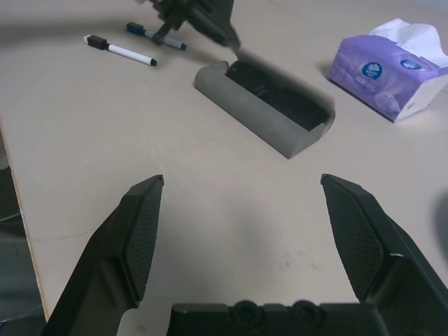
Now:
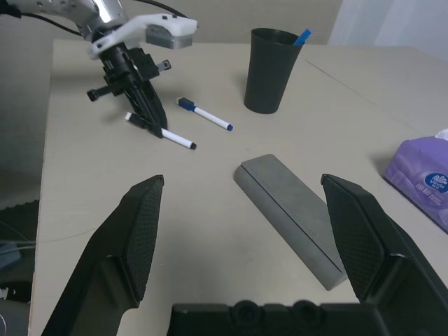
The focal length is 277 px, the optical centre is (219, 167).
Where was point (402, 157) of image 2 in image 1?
[343, 55]
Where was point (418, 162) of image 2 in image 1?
[356, 56]
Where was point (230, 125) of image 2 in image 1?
[183, 44]
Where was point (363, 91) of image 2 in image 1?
[306, 13]
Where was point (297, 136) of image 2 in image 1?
[249, 51]
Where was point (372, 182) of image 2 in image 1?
[319, 83]
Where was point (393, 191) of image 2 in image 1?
[337, 89]
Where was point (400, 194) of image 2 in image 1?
[343, 90]
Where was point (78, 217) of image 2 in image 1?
[47, 128]
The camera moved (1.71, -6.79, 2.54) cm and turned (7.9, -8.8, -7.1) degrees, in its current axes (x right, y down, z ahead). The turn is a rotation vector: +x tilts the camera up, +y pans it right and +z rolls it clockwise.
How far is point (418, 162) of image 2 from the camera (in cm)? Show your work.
Same point in image 1: (356, 56)
Lens distortion: small
Without the rotation = (356, 56) rotated by (-7.9, 8.8, 7.1) degrees = (418, 111)
Parallax in y = 111 - 162 = -51 px
Pixels from centre = 111 - 167 = -56 px
Depth = (focal length · move down - pixels from centre · move ahead) / parallax = (277 · (-6.79) - (-56) · 2.54) / (-51) = (-1880.83 - (-142.24)) / (-51) = -1738.59 / (-51) = 34.1 cm
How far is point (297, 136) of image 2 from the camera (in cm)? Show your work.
Same point in image 1: (249, 51)
Lens distortion: small
Without the rotation = (249, 51) rotated by (-7.9, 8.8, 7.1) degrees = (302, 98)
Parallax in y = 98 - 136 = -38 px
Pixels from centre = 98 - 167 = -69 px
Depth = (focal length · move down - pixels from centre · move ahead) / parallax = (277 · (-6.79) - (-69) · 2.54) / (-38) = (-1880.83 - (-175.26)) / (-38) = -1705.57 / (-38) = 44.9 cm
